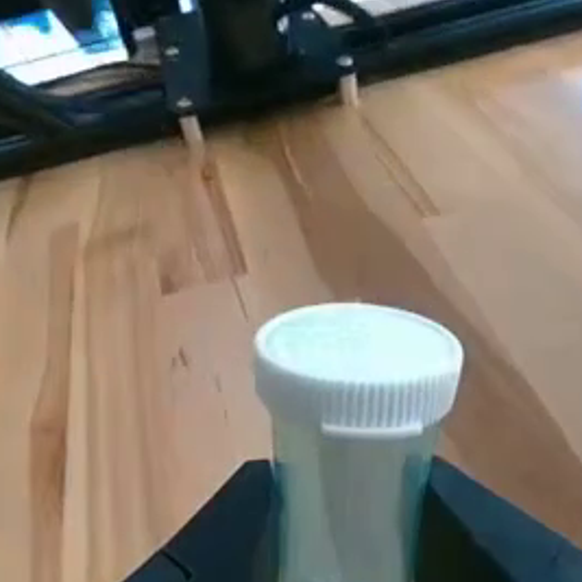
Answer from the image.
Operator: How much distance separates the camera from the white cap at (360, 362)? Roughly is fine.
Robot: 9 centimeters
